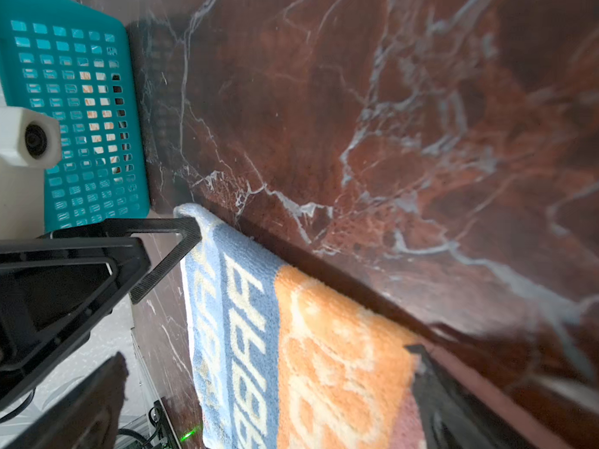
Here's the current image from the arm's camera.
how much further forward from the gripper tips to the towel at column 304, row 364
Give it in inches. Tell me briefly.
1.1 inches.
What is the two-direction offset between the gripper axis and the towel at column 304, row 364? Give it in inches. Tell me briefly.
Shift 0.8 inches right and 1.5 inches down.
